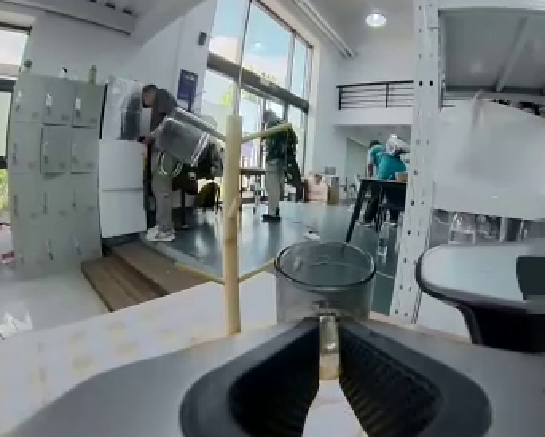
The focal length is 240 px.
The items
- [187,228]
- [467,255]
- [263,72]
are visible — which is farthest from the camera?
[263,72]

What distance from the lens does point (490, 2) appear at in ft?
0.782

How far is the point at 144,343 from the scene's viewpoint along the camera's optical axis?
361 mm

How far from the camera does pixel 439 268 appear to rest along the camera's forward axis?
0.331ft

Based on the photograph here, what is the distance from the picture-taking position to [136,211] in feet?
8.533

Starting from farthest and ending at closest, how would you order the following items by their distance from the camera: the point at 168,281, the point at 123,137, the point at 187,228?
the point at 187,228 > the point at 123,137 > the point at 168,281

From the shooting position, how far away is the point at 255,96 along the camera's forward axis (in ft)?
15.573

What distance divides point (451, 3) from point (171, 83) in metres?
3.587

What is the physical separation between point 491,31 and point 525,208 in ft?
1.440

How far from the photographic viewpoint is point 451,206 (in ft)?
1.198

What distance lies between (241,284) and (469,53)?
0.899 metres

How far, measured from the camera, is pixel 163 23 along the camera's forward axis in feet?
7.135

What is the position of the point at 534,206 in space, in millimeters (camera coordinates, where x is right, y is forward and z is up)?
(446, 265, 12)

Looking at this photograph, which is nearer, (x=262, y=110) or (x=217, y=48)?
(x=217, y=48)

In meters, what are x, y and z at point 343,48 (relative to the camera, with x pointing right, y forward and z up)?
(1.839, 5.683, 4.848)

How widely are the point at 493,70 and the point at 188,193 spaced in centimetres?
303.6

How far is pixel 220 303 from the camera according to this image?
496mm

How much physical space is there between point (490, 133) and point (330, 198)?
16.995ft

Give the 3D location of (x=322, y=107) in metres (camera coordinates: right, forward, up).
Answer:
(1.263, 5.908, 2.962)

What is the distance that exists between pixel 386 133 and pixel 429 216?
21.846 feet

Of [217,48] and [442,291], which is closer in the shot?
[442,291]

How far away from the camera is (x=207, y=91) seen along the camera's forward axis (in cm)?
386.5

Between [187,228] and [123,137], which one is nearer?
[123,137]
